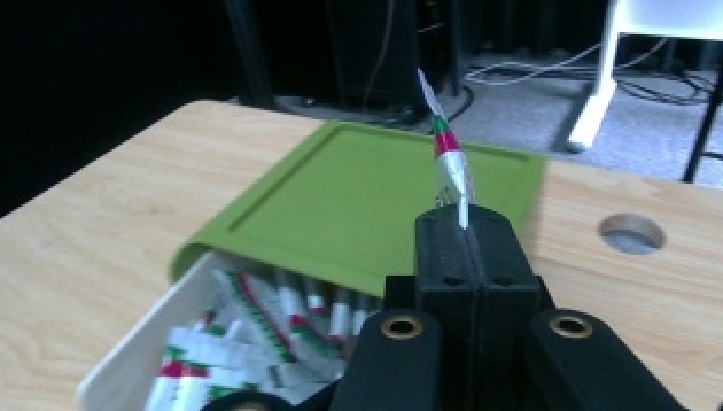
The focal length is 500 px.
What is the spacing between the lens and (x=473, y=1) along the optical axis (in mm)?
1865

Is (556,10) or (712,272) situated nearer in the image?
(712,272)

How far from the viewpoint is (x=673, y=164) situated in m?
1.350

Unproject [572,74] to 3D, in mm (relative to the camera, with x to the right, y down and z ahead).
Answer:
(818, -506, 1879)

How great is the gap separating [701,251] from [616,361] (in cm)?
36.9

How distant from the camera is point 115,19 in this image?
3.836ft

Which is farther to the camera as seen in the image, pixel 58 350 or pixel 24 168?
pixel 24 168

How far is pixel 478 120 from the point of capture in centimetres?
169.3

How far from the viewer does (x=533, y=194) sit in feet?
0.769

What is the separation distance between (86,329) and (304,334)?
9.31 inches

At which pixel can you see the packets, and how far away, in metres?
(253, 336), 0.249 metres

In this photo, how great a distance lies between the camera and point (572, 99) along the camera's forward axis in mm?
1724

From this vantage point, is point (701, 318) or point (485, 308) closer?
point (485, 308)

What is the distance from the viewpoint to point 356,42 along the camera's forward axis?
5.168 ft

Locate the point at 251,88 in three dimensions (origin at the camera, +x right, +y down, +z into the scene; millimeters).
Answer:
(-306, -329, 1457)

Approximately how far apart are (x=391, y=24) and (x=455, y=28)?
0.327 m

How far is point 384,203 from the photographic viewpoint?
0.249m

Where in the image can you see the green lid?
(370,200)

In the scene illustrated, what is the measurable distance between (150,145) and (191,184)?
0.113m
